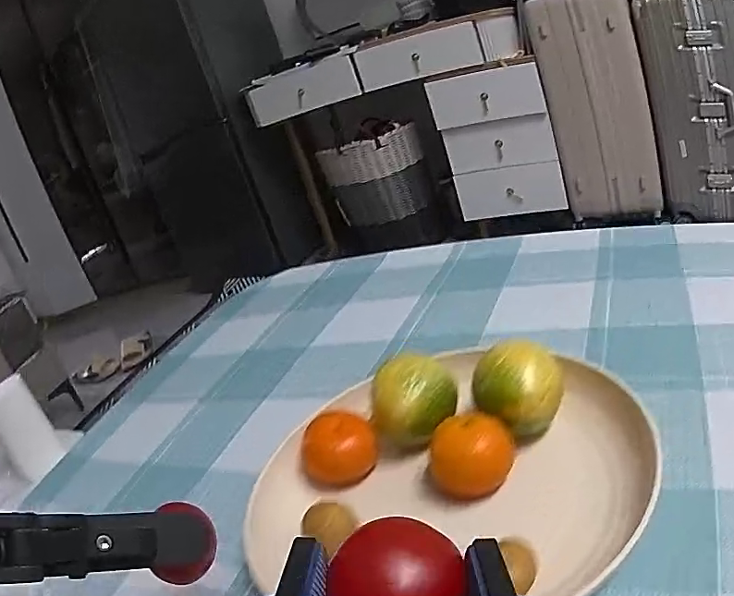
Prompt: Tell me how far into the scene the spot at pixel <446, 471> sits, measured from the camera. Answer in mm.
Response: Roughly 225 mm.

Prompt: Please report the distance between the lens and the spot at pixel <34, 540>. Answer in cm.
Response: Roughly 14.5 cm.

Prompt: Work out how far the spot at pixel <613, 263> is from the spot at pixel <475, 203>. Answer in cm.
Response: Roughly 146.1 cm.

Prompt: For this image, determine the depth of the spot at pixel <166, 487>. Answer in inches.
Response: Roughly 14.0 in.

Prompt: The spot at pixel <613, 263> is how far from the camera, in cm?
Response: Roughly 42.7 cm.

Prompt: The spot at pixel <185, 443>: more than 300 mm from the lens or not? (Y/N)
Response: Y.

